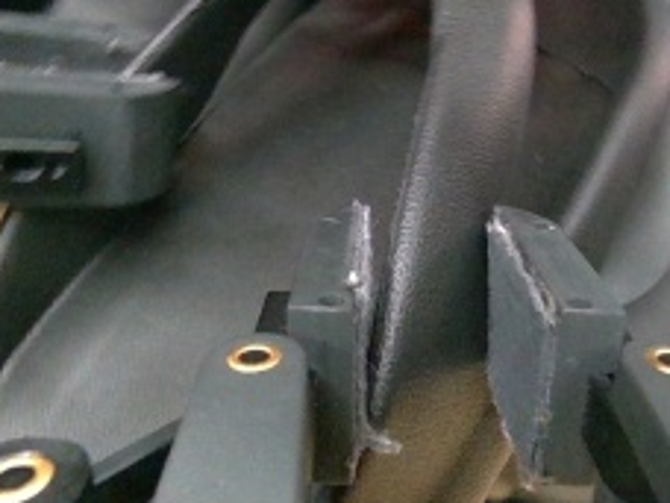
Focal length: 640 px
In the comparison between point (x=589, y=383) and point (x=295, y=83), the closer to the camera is point (x=589, y=383).
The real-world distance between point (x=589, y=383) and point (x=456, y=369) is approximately one inch.
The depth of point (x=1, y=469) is two inches.
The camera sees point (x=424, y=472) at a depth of four inches.
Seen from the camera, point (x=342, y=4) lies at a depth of seven inches.
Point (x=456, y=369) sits four inches from the camera.
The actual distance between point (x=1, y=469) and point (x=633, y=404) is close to two inches.
